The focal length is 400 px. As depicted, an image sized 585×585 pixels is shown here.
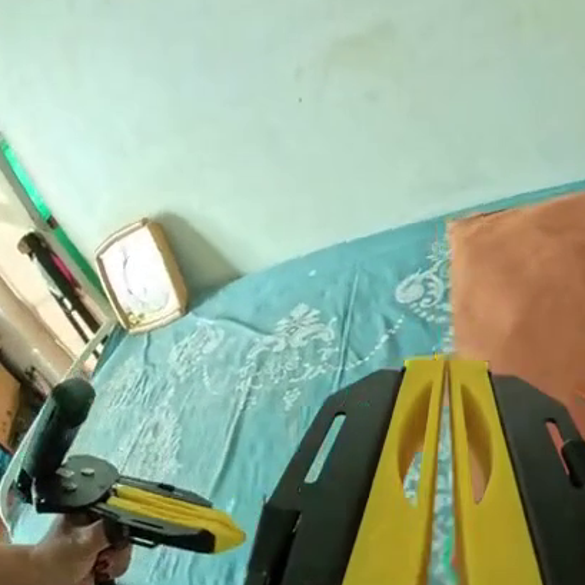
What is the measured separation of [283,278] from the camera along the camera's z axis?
1.299 m

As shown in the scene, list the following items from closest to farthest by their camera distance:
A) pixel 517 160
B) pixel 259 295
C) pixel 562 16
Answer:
1. pixel 562 16
2. pixel 517 160
3. pixel 259 295

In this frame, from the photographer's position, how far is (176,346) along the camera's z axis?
135.3 cm

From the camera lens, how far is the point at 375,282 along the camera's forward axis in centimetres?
100.4

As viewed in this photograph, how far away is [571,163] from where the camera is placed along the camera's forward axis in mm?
930

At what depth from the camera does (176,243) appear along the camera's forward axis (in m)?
1.509

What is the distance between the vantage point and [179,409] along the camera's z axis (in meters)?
1.048

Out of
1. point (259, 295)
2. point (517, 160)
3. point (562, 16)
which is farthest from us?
point (259, 295)

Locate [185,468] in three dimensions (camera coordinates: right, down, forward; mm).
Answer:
(-257, 368, 848)

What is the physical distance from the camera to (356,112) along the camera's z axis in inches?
42.23

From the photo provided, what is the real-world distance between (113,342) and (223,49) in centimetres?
118.8

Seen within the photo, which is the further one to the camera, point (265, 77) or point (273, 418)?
point (265, 77)

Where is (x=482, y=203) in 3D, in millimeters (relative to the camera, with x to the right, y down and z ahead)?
(535, -279, 1083)

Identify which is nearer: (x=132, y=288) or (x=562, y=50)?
(x=562, y=50)

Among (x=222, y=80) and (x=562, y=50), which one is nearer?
(x=562, y=50)

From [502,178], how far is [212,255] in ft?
3.278

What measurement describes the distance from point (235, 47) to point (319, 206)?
0.534 metres

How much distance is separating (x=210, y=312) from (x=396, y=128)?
821 mm

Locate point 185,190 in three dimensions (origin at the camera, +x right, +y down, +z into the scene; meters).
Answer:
(-0.369, -0.339, 1.370)

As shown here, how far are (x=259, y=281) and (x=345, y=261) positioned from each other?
334 millimetres

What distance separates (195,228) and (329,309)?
26.18 inches

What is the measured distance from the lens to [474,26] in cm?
85.2

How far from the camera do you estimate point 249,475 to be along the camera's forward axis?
72.1cm
